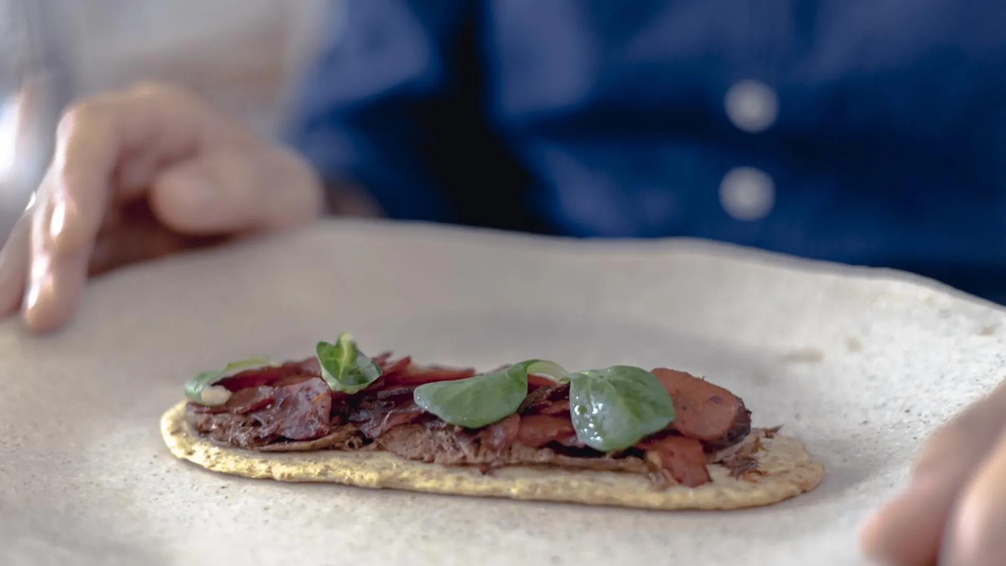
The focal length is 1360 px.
The distance between the lens and the open-faced sandwich is 0.294 meters.
The 3D distance between the open-faced sandwich at (488, 429) and the green leaf garnish at (479, 394) comes to 0.008 meters.
Looking through the camera, the green leaf garnish at (479, 394) is about 0.292 meters away.
For the surface at (953, 103) versus the surface at (562, 455), closer to the camera is the surface at (562, 455).
From the look of it, the surface at (999, 289) is 0.423 meters from the camera.
